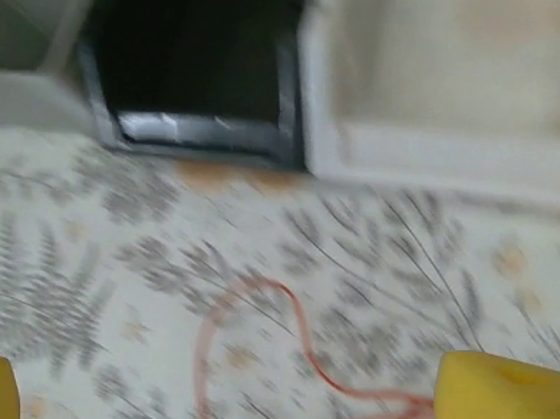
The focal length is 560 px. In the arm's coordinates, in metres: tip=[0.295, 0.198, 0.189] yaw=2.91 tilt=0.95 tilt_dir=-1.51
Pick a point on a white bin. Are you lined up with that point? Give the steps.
White bin: at (478, 32)
Where the gripper would land if lowered vertically: (377, 416)
Error right in the picture ≈ 0.077 m
Error up in the picture ≈ 0.177 m
Picture right, in the arm's axes = (cos(yaw), sin(yaw)) = (cos(2.91), sin(2.91)) = (-0.973, 0.230)
Picture up, in the arm's axes = (-sin(yaw), cos(yaw)) = (-0.230, -0.973)
Move = error right * picture right + error up * picture up = 0.077 * (-0.973, 0.230) + 0.177 * (-0.230, -0.973) = (-0.116, -0.155) m
Goal = tip + move = (0.295, 0.198) + (-0.116, -0.155) = (0.179, 0.043) m
Length of the move = sqrt((-0.116)^2 + (-0.155)^2) = 0.194 m
Lined up (within 0.02 m)? 0.194 >= 0.02, so no
